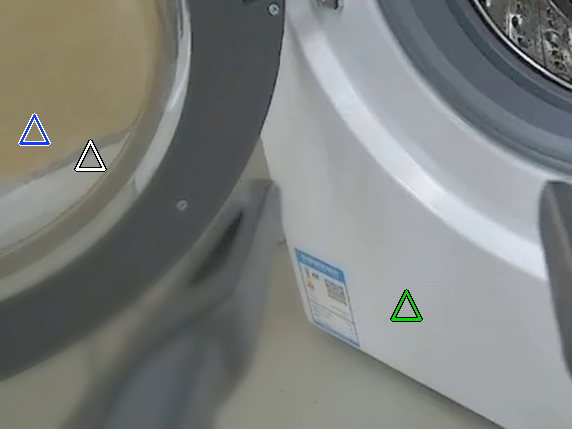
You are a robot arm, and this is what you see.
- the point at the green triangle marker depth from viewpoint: 23 in
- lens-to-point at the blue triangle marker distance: 18 in
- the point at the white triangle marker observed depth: 19 in
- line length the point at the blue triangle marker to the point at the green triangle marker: 13 in
